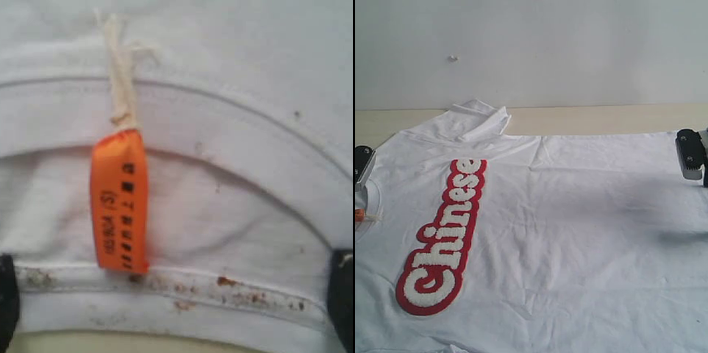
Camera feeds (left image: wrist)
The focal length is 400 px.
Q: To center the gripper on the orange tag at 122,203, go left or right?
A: Left
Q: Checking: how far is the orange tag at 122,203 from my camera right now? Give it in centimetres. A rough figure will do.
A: Roughly 11 cm
